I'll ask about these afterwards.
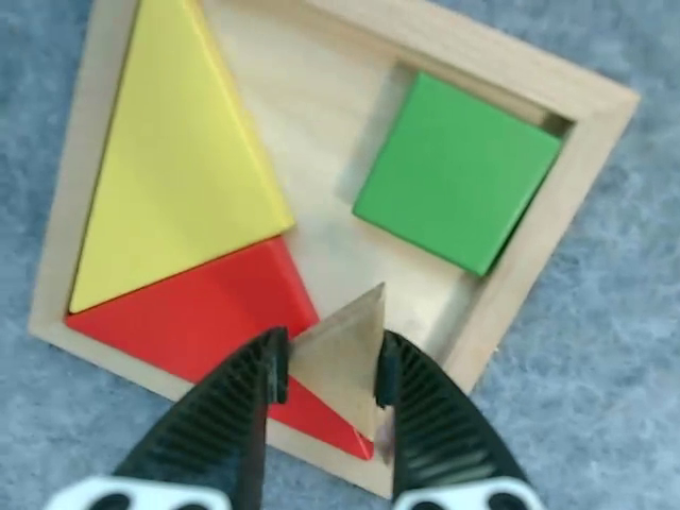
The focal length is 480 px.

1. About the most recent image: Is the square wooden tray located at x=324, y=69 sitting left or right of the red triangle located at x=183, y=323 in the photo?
right
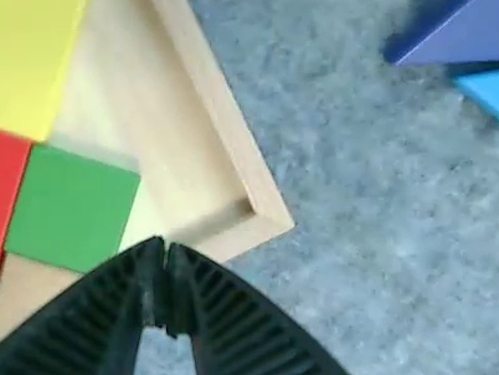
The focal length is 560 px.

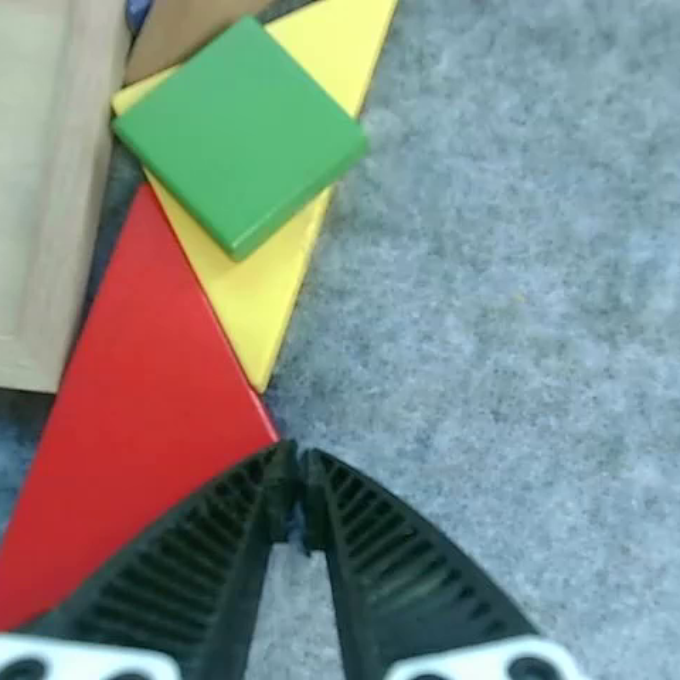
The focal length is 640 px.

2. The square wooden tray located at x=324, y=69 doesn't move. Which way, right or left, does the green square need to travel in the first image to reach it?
left
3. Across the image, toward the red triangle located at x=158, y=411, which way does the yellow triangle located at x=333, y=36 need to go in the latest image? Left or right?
left
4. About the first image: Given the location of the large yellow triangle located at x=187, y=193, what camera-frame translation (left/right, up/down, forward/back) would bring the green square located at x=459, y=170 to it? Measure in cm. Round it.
7 centimeters to the left, 0 centimeters down, 1 centimeter forward
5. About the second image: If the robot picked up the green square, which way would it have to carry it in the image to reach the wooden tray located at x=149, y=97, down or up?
up
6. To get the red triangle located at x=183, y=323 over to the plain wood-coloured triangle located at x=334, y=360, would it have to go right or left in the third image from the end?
right
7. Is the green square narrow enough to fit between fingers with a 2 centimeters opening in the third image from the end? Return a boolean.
false
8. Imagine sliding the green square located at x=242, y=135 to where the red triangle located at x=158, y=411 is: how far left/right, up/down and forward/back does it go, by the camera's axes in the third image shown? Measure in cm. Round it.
2 centimeters to the left, 5 centimeters down, 0 centimeters forward
